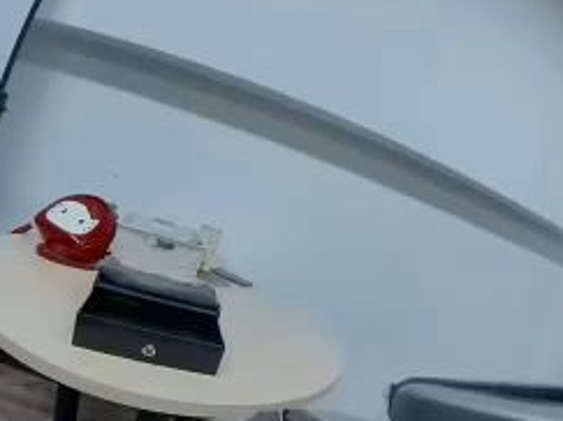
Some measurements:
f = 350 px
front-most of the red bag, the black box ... black box
